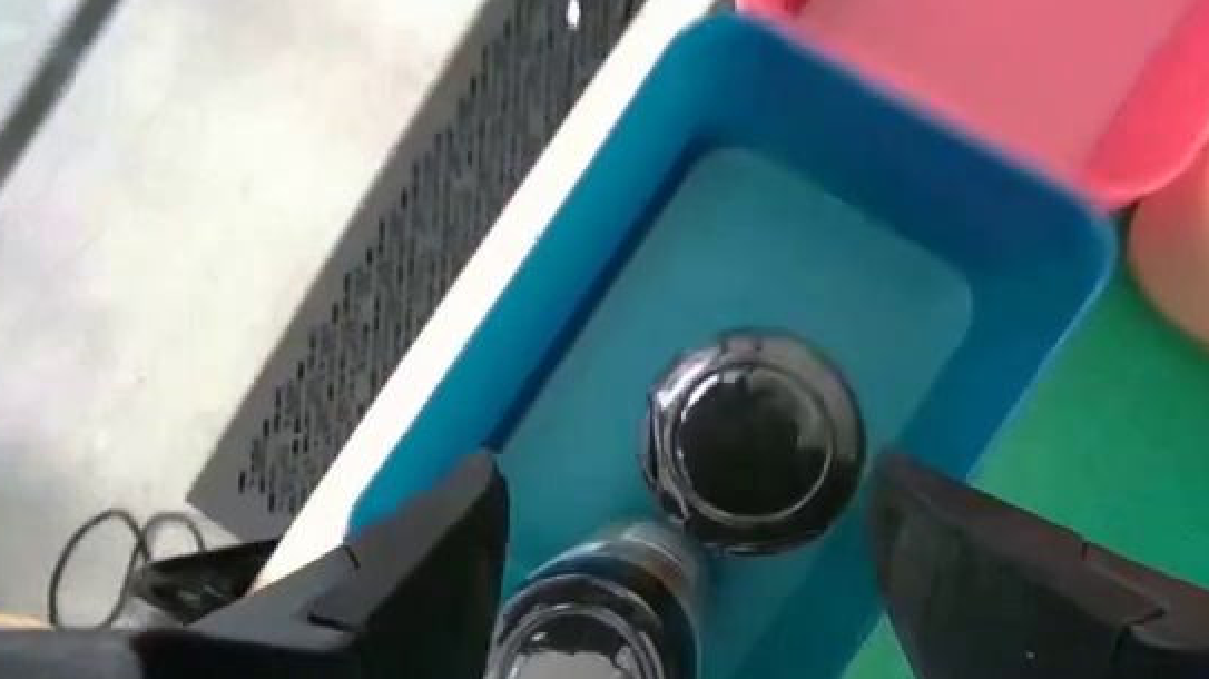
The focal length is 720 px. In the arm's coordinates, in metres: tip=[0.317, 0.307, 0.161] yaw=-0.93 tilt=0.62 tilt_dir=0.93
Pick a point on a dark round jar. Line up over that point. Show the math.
Dark round jar: pixel (751, 439)
Going straight down, the gripper lands at: (703, 500)
Gap right in the image ≈ 0.010 m
Gap up in the image ≈ 0.011 m
Image right, in the arm's axes = (cos(yaw), sin(yaw)) = (cos(-0.93), sin(-0.93)) = (0.598, -0.802)
Image up, in the arm's axes = (-sin(yaw), cos(yaw)) = (0.802, 0.598)
Move = gap right * image right + gap up * image up = 0.010 * (0.598, -0.802) + 0.011 * (0.802, 0.598) = (0.015, -0.001) m
Goal = tip + move = (0.317, 0.307) + (0.015, -0.001) = (0.332, 0.306) m
Length of the move = sqrt(0.015^2 + (-0.001)^2) = 0.015 m
Already lined up (within 0.02 m)? 0.015 < 0.02, so yes
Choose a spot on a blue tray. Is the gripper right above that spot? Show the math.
Blue tray: pixel (876, 268)
Going straight down, the gripper lands at: (703, 500)
Gap right in the image ≈ 0.052 m
Gap up in the image ≈ 0.083 m
Image right, in the arm's axes = (cos(yaw), sin(yaw)) = (cos(-0.93), sin(-0.93)) = (0.598, -0.802)
Image up, in the arm's axes = (-sin(yaw), cos(yaw)) = (0.802, 0.598)
Move = gap right * image right + gap up * image up = 0.052 * (0.598, -0.802) + 0.083 * (0.802, 0.598) = (0.098, 0.008) m
Goal = tip + move = (0.317, 0.307) + (0.098, 0.008) = (0.415, 0.315) m
Length of the move = sqrt(0.098^2 + 0.008^2) = 0.098 m
Lined up (within 0.02 m)? 0.098 >= 0.02, so no
